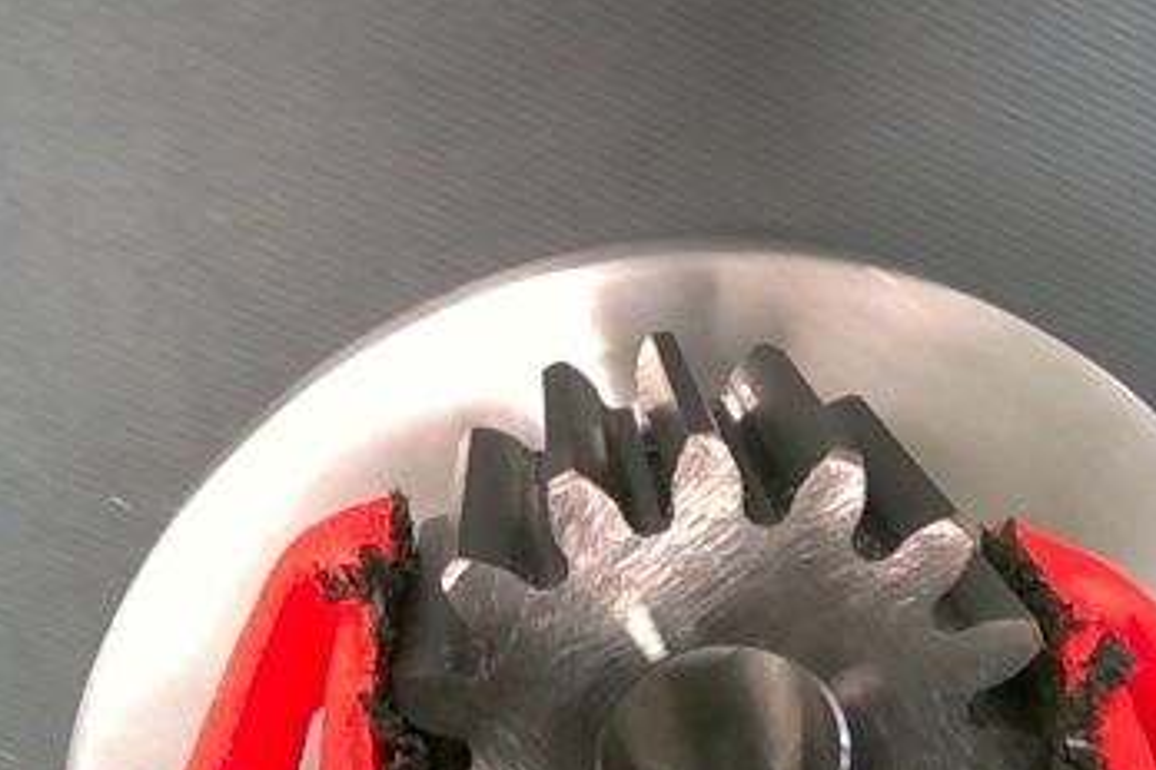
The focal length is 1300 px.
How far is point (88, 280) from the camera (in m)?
0.127
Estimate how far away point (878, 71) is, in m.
0.130
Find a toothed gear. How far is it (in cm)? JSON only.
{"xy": [672, 526], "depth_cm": 7.9}
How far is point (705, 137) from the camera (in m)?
0.130
